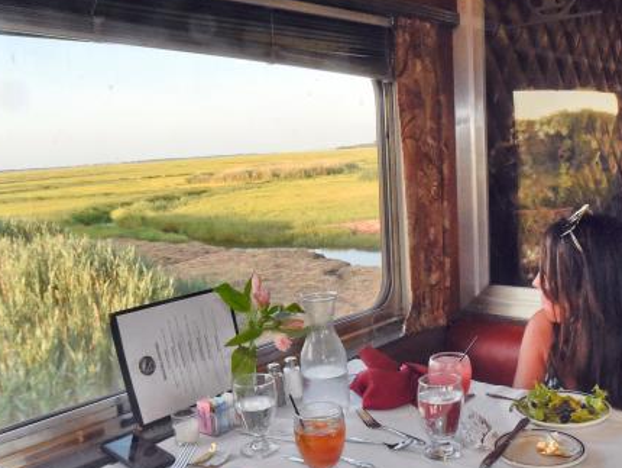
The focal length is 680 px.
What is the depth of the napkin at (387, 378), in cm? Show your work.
Edge pixels: (352, 379), (416, 399)
Physical span ≈ 17.1 cm
Span in the image = √((416 - 352)² + (399 - 379)²) = 67 px
Depth = focal length · physical span / span in the image = 680 · 17.1 / 67 = 173.6 cm
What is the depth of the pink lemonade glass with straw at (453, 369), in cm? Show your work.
Edge pixels: (427, 373), (472, 373)
Physical span ≈ 10.8 cm
Span in the image = 472 - 427 = 45 px
Depth = focal length · physical span / span in the image = 680 · 10.8 / 45 = 163.2 cm
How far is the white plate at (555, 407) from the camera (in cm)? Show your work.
Edge pixels: (511, 404), (612, 410)
Physical span ≈ 21.5 cm
Span in the image = √((612 - 511)² + (410 - 404)²) = 101 px
Depth = focal length · physical span / span in the image = 680 · 21.5 / 101 = 144.8 cm
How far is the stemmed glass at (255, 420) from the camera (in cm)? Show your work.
Edge pixels: (252, 373), (261, 456)
Physical span ≈ 18.1 cm
Span in the image = √((261 - 252)² + (456 - 373)²) = 83 px
Depth = focal length · physical span / span in the image = 680 · 18.1 / 83 = 148.3 cm
